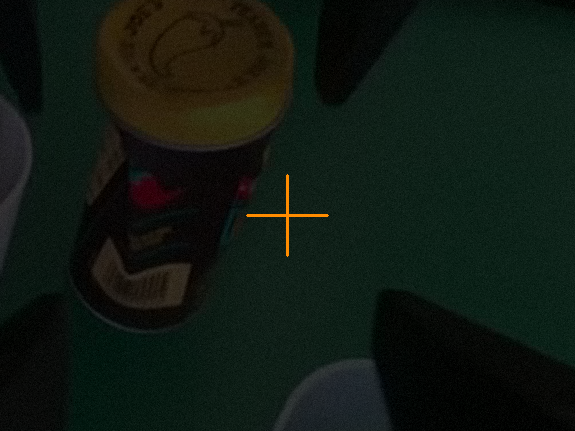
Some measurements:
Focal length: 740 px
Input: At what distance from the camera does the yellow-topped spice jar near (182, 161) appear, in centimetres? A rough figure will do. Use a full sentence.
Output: From the viewpoint of this photo, the yellow-topped spice jar near (182, 161) is 18 centimetres away.
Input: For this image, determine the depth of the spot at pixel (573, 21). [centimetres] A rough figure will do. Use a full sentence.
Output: The image puts the spot at pixel (573, 21) at a depth of 45 centimetres.
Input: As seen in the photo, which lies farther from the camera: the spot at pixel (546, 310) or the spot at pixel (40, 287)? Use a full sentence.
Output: Of the spot at pixel (546, 310) and the spot at pixel (40, 287), the more remote from the camera is the spot at pixel (546, 310).
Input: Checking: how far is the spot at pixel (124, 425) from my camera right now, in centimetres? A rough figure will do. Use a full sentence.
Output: Relative to the camera, the spot at pixel (124, 425) sits at a depth of 22 centimetres.
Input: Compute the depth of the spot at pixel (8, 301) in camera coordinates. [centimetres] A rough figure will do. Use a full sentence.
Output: The distance between the lens and the spot at pixel (8, 301) is 23 centimetres.
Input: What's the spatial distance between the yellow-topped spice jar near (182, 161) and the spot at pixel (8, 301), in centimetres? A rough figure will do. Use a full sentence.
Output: Going straight from the yellow-topped spice jar near (182, 161) to the spot at pixel (8, 301) covers 10 centimetres.
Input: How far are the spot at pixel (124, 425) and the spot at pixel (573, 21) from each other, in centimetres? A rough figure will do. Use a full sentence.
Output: The spot at pixel (124, 425) and the spot at pixel (573, 21) are 35 centimetres apart.
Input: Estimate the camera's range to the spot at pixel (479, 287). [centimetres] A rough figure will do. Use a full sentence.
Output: The distance from the camera to the spot at pixel (479, 287) is 31 centimetres.
